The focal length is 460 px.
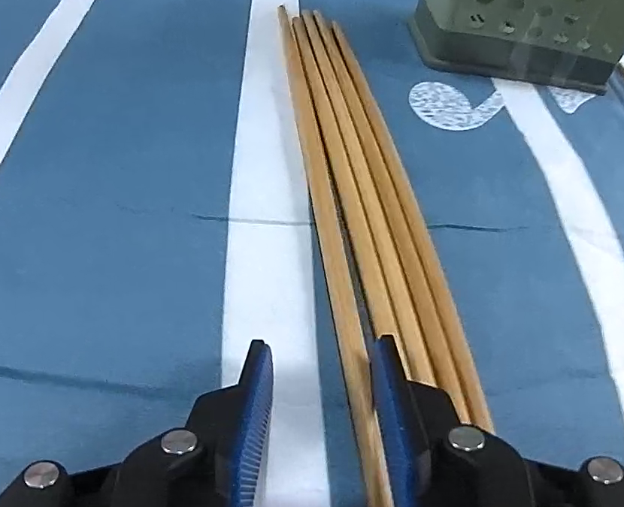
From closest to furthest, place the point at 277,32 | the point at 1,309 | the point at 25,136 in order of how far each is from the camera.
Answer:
the point at 1,309, the point at 25,136, the point at 277,32

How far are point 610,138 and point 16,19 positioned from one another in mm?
374

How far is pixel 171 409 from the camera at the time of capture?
12.1 centimetres

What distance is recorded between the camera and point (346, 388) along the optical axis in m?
0.13

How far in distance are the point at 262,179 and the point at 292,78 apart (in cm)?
6.2

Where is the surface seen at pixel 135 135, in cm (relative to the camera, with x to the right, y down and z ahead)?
(-7.3, -4.8, 17.7)

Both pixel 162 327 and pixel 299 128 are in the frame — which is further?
pixel 299 128

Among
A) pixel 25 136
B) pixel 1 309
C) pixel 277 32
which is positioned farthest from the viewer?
pixel 277 32

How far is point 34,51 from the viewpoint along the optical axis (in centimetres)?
21.0

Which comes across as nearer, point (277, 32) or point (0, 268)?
point (0, 268)

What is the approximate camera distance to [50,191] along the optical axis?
158 millimetres

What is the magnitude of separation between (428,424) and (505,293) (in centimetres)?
8.3

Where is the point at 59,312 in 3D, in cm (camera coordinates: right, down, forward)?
(-8.1, 2.0, 13.2)

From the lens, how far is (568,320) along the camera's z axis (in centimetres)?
14.8

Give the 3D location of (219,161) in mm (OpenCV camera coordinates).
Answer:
(-36, -35, 173)

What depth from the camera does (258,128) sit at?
0.18 metres

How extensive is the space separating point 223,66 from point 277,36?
0.04m

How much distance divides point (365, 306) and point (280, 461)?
0.182 feet

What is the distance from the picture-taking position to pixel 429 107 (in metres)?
0.20

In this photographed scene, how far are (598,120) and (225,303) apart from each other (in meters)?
0.22

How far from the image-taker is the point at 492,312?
0.484ft

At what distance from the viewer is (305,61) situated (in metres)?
0.21
